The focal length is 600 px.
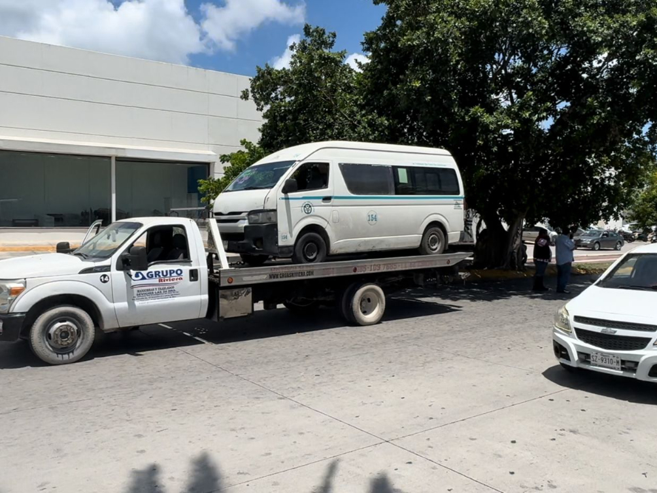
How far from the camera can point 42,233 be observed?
86.4ft

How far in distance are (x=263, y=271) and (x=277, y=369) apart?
1.89 meters

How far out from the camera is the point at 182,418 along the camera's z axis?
5585 mm

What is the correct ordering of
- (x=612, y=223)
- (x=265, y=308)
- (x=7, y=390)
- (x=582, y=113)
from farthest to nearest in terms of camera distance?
(x=612, y=223), (x=582, y=113), (x=265, y=308), (x=7, y=390)

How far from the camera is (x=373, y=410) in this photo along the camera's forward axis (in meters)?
5.87

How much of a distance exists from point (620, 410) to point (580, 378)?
1122mm

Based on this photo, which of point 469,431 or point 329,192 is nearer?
point 469,431

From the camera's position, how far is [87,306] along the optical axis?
25.5ft

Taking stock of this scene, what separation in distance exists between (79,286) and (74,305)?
33 centimetres

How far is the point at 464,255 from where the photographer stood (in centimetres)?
1190

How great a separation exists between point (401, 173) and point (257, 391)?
578 centimetres

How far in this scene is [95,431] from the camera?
5225 mm

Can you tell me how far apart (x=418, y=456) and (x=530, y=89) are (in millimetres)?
12440

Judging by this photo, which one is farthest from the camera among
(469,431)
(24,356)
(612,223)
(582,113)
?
(612,223)

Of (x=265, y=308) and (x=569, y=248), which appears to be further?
(x=569, y=248)

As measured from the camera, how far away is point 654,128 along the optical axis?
49.1 ft

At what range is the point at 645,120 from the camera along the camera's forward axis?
14.4 meters

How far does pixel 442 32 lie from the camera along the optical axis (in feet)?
43.8

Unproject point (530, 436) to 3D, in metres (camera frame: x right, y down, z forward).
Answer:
(1.72, 1.62, 5.26)

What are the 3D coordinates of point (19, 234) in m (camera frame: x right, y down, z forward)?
(-13.42, -0.53, 25.62)

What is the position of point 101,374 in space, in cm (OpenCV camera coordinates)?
(-274, 154, 714)

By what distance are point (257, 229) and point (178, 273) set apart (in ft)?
4.95

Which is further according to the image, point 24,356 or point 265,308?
point 265,308
